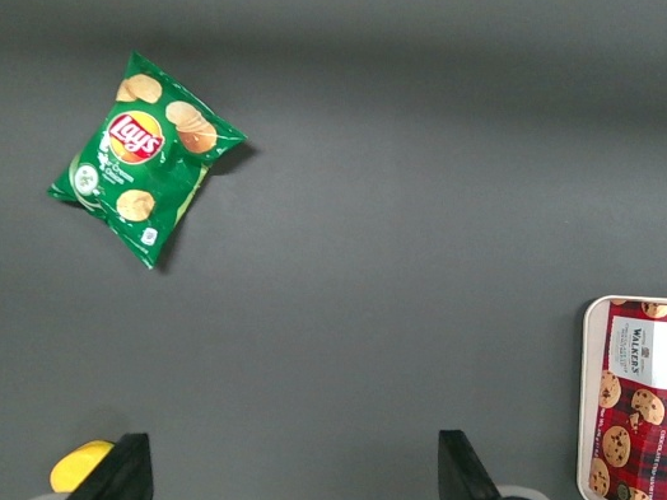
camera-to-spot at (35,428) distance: 58.3 centimetres.
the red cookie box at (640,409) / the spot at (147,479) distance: 56.1 centimetres.
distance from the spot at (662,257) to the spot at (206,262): 55.7 centimetres.
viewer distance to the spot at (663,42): 62.2 centimetres.
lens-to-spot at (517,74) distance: 61.6 centimetres.
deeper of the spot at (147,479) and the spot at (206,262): The spot at (206,262).
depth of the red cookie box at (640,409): 53.0 centimetres.
